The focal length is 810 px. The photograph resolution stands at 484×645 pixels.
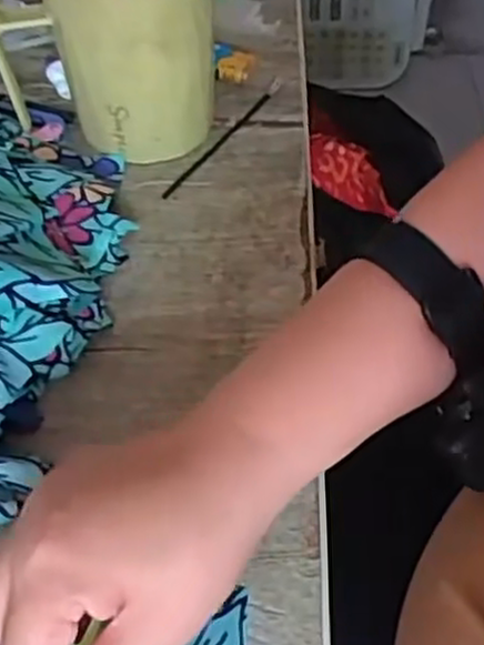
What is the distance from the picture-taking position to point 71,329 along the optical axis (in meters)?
0.366

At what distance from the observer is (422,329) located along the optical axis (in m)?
0.296

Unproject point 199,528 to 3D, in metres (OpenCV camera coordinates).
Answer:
(-0.013, 0.067, 0.264)

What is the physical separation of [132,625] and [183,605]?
0.69 inches

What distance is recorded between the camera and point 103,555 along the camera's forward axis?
0.257 metres

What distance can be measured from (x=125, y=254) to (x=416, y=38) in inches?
51.15

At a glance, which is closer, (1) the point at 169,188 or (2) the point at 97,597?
(2) the point at 97,597

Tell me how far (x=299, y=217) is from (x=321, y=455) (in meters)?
0.172

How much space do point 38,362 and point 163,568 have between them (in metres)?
0.130

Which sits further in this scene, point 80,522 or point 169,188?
point 169,188

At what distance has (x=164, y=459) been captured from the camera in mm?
275

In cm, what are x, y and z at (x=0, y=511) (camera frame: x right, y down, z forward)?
(-9.3, 7.4, 32.4)

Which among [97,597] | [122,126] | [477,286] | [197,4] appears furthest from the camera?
[122,126]

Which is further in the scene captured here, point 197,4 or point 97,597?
point 197,4

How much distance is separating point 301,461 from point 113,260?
0.550 ft

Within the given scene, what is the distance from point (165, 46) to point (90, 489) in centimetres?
22.4

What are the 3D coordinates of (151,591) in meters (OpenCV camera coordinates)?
(-0.028, 0.086, 0.262)

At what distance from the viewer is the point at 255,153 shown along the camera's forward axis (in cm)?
45.2

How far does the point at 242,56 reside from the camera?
0.487 metres

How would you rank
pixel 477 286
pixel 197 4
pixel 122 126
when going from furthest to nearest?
pixel 122 126
pixel 197 4
pixel 477 286

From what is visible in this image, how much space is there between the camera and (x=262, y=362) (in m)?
0.298

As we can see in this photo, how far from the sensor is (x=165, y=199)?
434 millimetres

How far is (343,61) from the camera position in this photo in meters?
1.506
